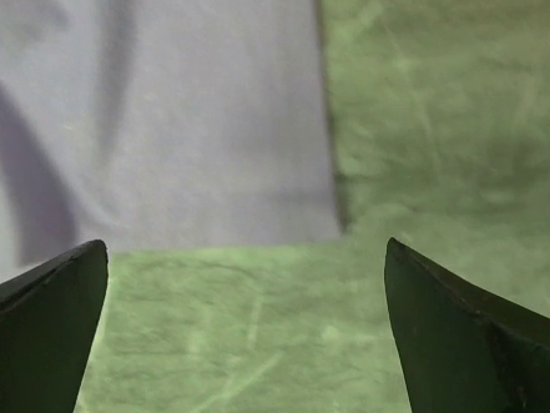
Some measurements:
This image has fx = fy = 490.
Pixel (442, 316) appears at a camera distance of 10.2cm.
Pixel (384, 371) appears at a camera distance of 21.9cm.
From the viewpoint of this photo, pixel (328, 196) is 19.6cm away.
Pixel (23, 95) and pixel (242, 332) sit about 14.6cm from each other.
